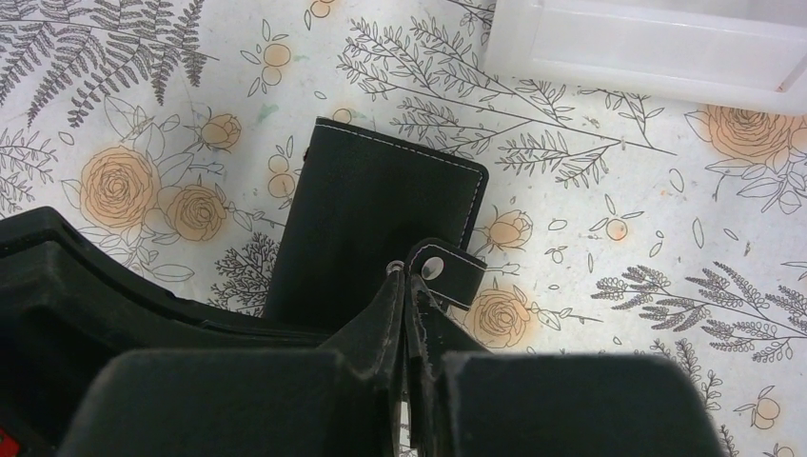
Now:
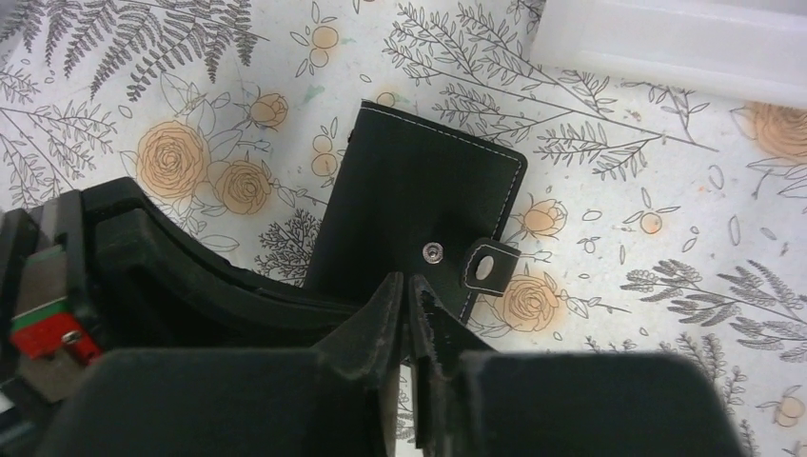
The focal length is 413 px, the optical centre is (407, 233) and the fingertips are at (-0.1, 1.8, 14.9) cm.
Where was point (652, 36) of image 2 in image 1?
[602, 42]
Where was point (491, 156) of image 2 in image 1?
[452, 169]
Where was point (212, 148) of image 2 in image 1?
[162, 173]
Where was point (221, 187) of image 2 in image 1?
[173, 213]
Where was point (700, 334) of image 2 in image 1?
[673, 340]
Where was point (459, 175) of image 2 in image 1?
[419, 190]
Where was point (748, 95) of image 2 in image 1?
[699, 98]
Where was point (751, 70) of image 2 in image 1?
[700, 73]
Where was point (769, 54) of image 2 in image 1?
[715, 57]
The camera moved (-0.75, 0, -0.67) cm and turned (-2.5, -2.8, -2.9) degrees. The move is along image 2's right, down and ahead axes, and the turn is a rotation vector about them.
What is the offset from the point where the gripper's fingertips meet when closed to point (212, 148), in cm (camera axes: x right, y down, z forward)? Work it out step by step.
In image 1: (162, 173)
Lens distortion: small
Corrected for the turn = (162, 173) rotated by (2.5, 2.8, 2.9) degrees = (190, 145)
Parallax in x = 190 - 212 = -22 px
Pixels from centre = 190 - 407 = -217 px
Depth = (focal length * move right - pixels from centre * move ahead) / parallax = (413 * (-0.75) - (-217) * (-0.67)) / (-22) = (-309.75 - 145.39) / (-22) = -455.14 / (-22) = 20.7 cm
Right of the camera = (x - centre x) * depth / focal length = (212 - 407) * 20.7 / 413 = -9.8 cm
Down from the camera = (y - centre y) * depth / focal length = (148 - 233) * 20.7 / 413 = -4.3 cm
From the fingertips = (right, down, depth) - fingertips = (-9.8, -4.3, 20.7) - (-0.1, 1.8, 14.9) = (-9.7, -6.1, 5.8) cm
Would the fingertips close on that exact spot? no
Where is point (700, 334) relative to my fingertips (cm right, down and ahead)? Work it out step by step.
In image 1: (673, 340)
Lens distortion: small
Corrected for the turn = (673, 340) rotated by (2.5, 2.8, 2.9) degrees = (694, 338)
Parallax in x = 694 - 700 = -6 px, too small to triangulate
Estimated depth ~ 18.0 cm
Right of the camera ~ 13.0 cm
Down from the camera ~ 4.5 cm
From the fingertips = (right, down, depth) - fingertips = (13.0, 4.5, 18.0) - (-0.1, 1.8, 14.9) = (13.1, 2.7, 3.1) cm
Would the fingertips close on that exact spot? no
